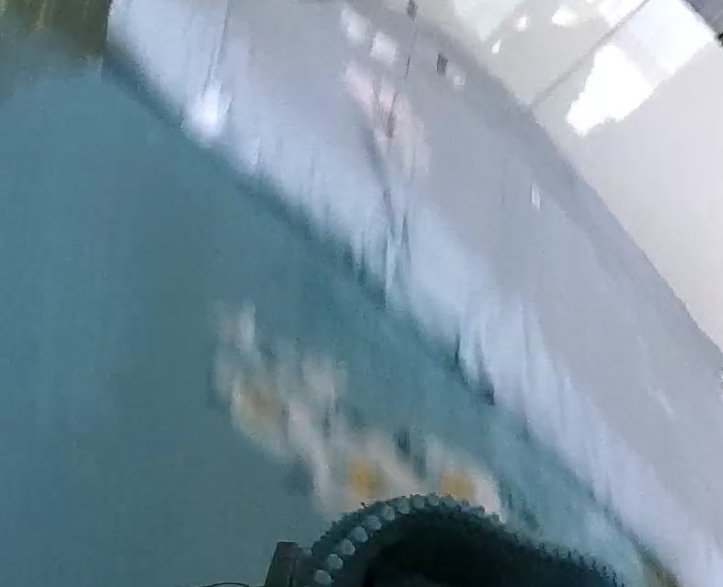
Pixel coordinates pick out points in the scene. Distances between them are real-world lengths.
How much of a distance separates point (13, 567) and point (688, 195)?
178.7 cm

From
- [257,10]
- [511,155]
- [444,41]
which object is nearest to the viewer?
[257,10]

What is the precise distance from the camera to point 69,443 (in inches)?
8.88

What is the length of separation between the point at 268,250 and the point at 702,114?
1.539 metres

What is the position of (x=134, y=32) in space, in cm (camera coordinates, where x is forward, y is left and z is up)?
(42.0, 14.8, 17.9)

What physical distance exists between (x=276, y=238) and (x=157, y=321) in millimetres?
136

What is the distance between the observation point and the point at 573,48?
5.162 feet

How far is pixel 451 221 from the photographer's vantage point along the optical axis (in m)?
0.504

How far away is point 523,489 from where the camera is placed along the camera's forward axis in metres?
0.428

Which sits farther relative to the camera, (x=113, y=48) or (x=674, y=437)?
(x=674, y=437)

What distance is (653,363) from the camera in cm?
74.1

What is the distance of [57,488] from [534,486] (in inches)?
13.01

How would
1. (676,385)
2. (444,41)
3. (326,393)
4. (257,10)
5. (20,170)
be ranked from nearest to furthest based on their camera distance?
(20,170) → (326,393) → (257,10) → (676,385) → (444,41)

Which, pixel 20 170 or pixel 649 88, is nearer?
pixel 20 170

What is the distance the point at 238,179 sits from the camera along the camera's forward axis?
444 millimetres

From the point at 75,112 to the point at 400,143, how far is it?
27.0cm

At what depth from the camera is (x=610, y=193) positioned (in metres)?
1.688

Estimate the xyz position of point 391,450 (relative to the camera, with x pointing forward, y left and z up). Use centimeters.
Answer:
(36.2, -1.6, -8.4)

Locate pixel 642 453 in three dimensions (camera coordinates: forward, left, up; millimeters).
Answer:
(505, -225, -121)

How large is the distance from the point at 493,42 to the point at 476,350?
4.398ft

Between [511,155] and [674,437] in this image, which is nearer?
[674,437]

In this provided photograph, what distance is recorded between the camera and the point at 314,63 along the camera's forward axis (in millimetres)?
548

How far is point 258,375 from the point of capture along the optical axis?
33.1 cm
